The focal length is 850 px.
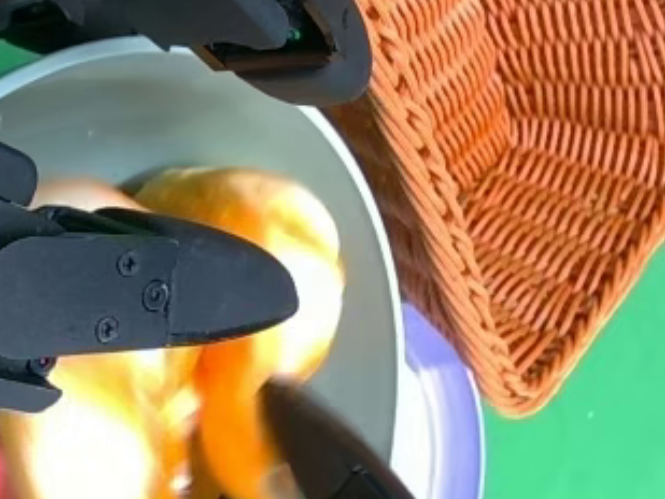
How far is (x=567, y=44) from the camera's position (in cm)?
41.6

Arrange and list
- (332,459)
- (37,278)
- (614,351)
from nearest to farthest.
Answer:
(37,278) < (332,459) < (614,351)

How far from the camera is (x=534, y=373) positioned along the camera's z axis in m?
0.364

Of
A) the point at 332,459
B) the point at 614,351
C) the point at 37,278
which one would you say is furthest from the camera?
the point at 614,351

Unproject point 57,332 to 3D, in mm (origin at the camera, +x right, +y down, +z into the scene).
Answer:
(-33, 10, 100)

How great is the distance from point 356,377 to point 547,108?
9.14 inches

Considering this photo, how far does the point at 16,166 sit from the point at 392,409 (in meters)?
0.185

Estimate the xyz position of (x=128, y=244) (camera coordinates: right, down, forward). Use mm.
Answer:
(-26, -1, 107)

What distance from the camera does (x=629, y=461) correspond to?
0.612 metres

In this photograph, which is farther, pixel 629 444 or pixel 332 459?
pixel 629 444

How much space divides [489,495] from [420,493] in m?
0.076

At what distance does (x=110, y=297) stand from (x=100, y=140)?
93 millimetres

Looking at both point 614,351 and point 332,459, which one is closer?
point 332,459

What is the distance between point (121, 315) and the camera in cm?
10.8

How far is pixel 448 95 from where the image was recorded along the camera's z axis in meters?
0.405

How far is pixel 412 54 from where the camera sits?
379 millimetres

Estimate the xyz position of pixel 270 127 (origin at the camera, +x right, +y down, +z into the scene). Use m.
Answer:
(-0.017, -0.032, 0.223)

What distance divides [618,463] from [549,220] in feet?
0.820

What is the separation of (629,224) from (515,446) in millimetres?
149

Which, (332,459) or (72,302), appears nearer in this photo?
(72,302)

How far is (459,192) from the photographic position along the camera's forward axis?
42.5 centimetres

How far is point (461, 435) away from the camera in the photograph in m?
0.431

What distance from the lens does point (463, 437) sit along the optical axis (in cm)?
43.2
